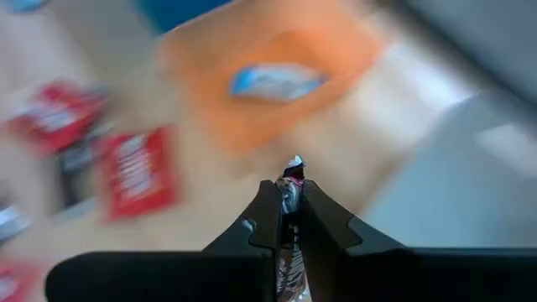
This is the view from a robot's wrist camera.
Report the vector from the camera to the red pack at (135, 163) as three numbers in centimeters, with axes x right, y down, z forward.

(-13.3, 1.4, 27.4)

